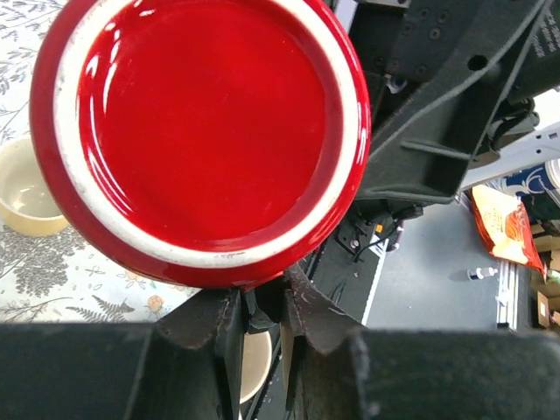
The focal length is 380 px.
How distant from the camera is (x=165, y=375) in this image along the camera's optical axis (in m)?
0.036

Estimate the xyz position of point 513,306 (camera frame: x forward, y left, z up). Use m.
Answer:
(0.937, -0.574, -0.238)

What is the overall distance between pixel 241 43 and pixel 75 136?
0.047m

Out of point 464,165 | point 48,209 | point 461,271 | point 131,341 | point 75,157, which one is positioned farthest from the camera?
point 461,271

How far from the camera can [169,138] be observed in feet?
0.308

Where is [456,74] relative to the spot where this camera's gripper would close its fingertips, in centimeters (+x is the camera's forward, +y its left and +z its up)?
(1.0, -8.1, 7.7)

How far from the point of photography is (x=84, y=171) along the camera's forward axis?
0.086 meters

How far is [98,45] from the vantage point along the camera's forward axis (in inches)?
3.36

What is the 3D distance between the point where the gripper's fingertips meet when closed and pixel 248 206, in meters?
0.057

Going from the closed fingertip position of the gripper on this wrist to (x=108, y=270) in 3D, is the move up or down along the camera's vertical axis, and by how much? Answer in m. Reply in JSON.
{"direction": "down", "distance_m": 0.050}

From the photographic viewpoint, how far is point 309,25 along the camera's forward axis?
0.095 m

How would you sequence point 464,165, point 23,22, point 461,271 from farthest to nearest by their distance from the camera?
point 461,271 → point 23,22 → point 464,165

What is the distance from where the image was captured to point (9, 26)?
440 millimetres

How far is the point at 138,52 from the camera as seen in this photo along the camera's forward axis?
9.2cm

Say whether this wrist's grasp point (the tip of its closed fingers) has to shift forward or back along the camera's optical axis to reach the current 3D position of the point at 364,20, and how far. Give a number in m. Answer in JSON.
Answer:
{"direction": "forward", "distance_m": 0.075}

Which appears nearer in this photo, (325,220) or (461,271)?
(325,220)

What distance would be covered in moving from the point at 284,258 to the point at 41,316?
38.3cm

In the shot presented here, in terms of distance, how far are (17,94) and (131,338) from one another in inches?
19.99

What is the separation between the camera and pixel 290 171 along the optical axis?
0.098m

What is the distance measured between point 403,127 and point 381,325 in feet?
1.852

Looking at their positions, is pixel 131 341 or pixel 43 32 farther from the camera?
pixel 43 32

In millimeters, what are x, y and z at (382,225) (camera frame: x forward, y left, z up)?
(725, -196, -29)

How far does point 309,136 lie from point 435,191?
4.44 inches

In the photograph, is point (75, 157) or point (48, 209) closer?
point (75, 157)

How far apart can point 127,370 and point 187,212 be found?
0.065 m

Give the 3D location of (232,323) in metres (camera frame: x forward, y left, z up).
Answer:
(0.079, 0.010, -0.024)

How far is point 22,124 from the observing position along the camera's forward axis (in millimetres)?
417
